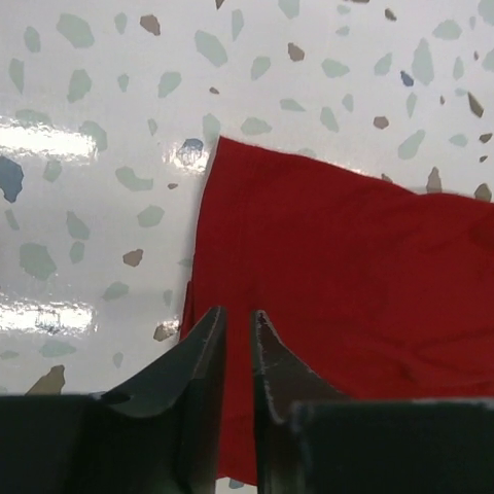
The forward distance from the fingertips along the gripper's pointing direction to the cloth seen at 404,293 is 5.9 centimetres.
Compared with the fingertips, the cloth seen at 404,293 sits off to the side by 9.6 centimetres right.
